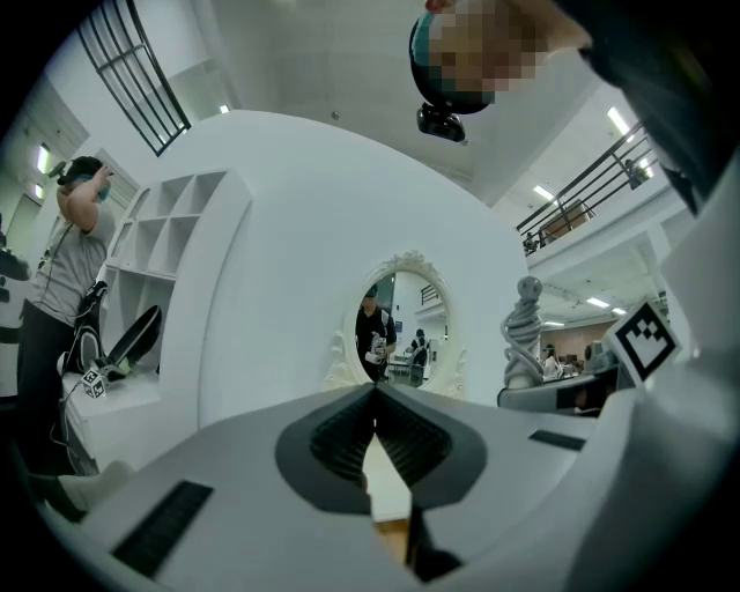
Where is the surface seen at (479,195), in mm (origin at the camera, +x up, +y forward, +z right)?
(3043, 4332, 3279)

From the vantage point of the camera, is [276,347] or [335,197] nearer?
[276,347]

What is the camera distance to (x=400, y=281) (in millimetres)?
836

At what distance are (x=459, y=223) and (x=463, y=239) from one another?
124mm

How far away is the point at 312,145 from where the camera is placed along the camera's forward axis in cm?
107.3

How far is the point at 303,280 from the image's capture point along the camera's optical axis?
80.0 centimetres

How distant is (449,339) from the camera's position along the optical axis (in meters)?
0.79

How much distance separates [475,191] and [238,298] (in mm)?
6162

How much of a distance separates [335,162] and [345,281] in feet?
2.95

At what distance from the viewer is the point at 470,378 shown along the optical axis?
2.434 feet

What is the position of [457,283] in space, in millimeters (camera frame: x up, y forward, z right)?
(67, 864, 458)

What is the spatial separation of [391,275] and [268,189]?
968 mm

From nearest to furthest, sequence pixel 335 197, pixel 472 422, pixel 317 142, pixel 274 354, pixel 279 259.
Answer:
1. pixel 472 422
2. pixel 274 354
3. pixel 279 259
4. pixel 335 197
5. pixel 317 142

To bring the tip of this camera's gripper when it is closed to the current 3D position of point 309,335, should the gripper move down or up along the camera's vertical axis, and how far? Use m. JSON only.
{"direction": "down", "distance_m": 0.123}

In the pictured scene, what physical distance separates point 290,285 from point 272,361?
36.5 centimetres

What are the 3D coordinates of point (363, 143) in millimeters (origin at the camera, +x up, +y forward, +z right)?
(1212, 1120, -55)

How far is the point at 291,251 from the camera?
0.83 m

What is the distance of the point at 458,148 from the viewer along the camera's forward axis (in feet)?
11.27

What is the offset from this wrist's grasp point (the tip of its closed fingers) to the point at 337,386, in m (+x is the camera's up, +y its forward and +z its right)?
(-0.313, 0.542, -0.144)

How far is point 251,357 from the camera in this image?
0.69 meters

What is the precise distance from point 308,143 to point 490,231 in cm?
152.3

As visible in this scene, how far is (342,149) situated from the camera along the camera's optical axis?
107.6 cm

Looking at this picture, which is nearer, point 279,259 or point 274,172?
point 279,259

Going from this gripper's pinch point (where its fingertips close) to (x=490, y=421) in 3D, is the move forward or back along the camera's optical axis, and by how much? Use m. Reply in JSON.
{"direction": "back", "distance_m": 0.057}

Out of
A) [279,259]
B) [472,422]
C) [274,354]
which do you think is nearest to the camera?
[472,422]

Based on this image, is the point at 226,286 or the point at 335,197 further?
the point at 335,197

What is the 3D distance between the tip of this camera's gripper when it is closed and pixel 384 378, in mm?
690
